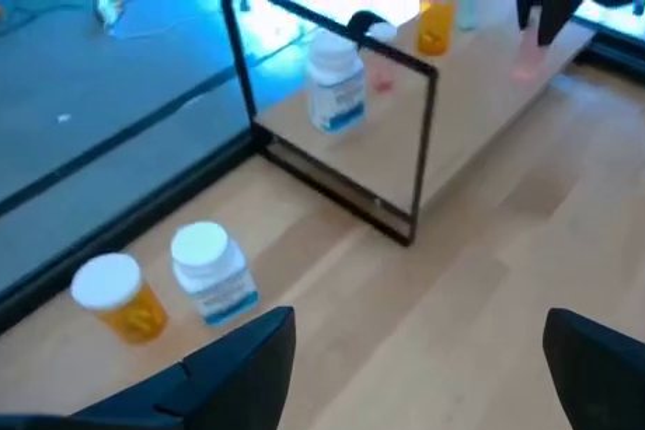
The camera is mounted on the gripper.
1. What width must the gripper clear to close on the white bottle at x=213, y=273?
a. 1.9 inches
b. 1.0 inches
c. 0.6 inches
d. 3.5 inches
a
2. How far off is the orange bottle at x=115, y=297 from whoever took this picture?
a. 12.1 inches
b. 22.9 inches
c. 6.4 inches
a
3. At what distance from the camera does the white bottle at x=213, y=273 appear?
a. 2.1 inches
b. 12.6 inches
c. 6.9 inches
d. 3.8 inches
b
